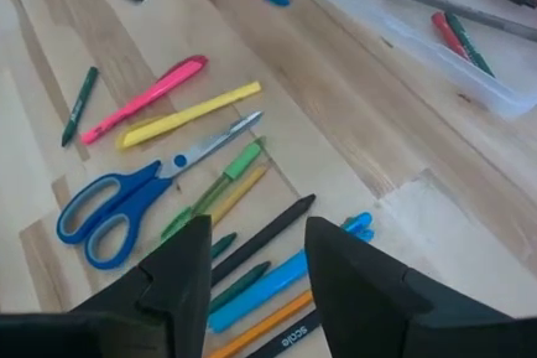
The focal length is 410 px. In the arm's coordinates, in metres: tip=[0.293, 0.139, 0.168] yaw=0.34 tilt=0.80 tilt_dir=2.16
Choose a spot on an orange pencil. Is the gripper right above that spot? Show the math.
Orange pencil: at (301, 301)
Where the gripper would land: (303, 297)
Gap right in the picture ≈ -0.001 m
Gap up in the picture ≈ -0.003 m
Picture right, in the arm's axes = (cos(yaw), sin(yaw)) = (cos(0.34), sin(0.34)) = (0.943, 0.333)
Picture up, in the arm's axes = (-sin(yaw), cos(yaw)) = (-0.333, 0.943)
Move = gap right × picture right + gap up × picture up = -0.001 × (0.943, 0.333) + (-0.003) × (-0.333, 0.943) = (0.000, -0.003) m
Goal = tip + move = (0.293, 0.139) + (0.000, -0.003) = (0.293, 0.136) m
Distance to move = √(0.000² + (-0.003)²) = 0.003 m
Lined up (within 0.02 m)? 0.003 < 0.02, so yes
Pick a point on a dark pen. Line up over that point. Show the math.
Dark pen: at (92, 74)
Where the gripper would land: (303, 297)
Gap right in the picture ≈ -0.193 m
Gap up in the picture ≈ 0.218 m
Picture right, in the arm's axes = (cos(yaw), sin(yaw)) = (cos(0.34), sin(0.34)) = (0.943, 0.333)
Picture up, in the arm's axes = (-sin(yaw), cos(yaw)) = (-0.333, 0.943)
Move = gap right × picture right + gap up × picture up = -0.193 × (0.943, 0.333) + 0.218 × (-0.333, 0.943) = (-0.255, 0.141) m
Goal = tip + move = (0.293, 0.139) + (-0.255, 0.141) = (0.038, 0.280) m
Distance to move = √((-0.255)² + 0.141²) = 0.291 m
Lined up already (within 0.02 m)? 0.291 ≥ 0.02, so no
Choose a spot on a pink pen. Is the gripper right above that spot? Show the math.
Pink pen: at (188, 67)
Where the gripper would land: (303, 297)
Gap right in the picture ≈ -0.089 m
Gap up in the picture ≈ 0.205 m
Picture right, in the arm's axes = (cos(yaw), sin(yaw)) = (cos(0.34), sin(0.34)) = (0.943, 0.333)
Picture up, in the arm's axes = (-sin(yaw), cos(yaw)) = (-0.333, 0.943)
Move = gap right × picture right + gap up × picture up = -0.089 × (0.943, 0.333) + 0.205 × (-0.333, 0.943) = (-0.152, 0.164) m
Goal = tip + move = (0.293, 0.139) + (-0.152, 0.164) = (0.141, 0.303) m
Distance to move = √((-0.152)² + 0.164²) = 0.224 m
Lined up (within 0.02 m)? 0.224 ≥ 0.02, so no
